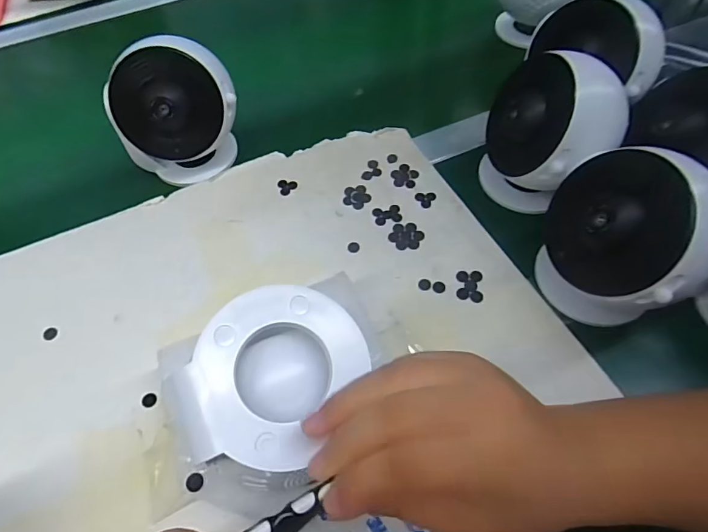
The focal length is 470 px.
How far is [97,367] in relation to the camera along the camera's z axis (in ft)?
1.19

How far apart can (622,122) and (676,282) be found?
14.1cm

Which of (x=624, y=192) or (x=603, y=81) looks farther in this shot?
(x=603, y=81)

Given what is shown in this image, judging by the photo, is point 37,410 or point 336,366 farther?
point 37,410

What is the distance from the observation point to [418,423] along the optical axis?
17.7cm

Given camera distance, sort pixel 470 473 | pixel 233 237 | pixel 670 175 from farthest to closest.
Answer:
pixel 233 237
pixel 670 175
pixel 470 473

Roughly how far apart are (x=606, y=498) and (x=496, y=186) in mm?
285

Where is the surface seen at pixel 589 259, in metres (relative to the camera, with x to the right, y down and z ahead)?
(0.157, -0.005, 0.319)

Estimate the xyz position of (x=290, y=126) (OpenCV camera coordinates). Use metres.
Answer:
(-0.188, -0.413, 1.349)

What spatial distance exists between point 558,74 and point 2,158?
1189 mm

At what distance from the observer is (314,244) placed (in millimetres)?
414

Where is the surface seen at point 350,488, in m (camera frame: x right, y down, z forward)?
(-0.002, 0.080, 0.175)

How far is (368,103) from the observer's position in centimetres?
117.3

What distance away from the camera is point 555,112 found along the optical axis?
350mm

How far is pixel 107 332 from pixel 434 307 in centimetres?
26.4

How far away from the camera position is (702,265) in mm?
285

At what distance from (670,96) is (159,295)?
44.6cm

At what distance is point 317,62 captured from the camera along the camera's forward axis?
124.1 centimetres

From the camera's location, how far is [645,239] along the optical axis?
293 mm

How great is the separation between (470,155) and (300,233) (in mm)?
182

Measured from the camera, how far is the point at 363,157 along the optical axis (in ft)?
1.51

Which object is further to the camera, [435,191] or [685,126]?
[435,191]

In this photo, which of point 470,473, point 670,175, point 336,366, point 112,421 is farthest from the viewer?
point 112,421
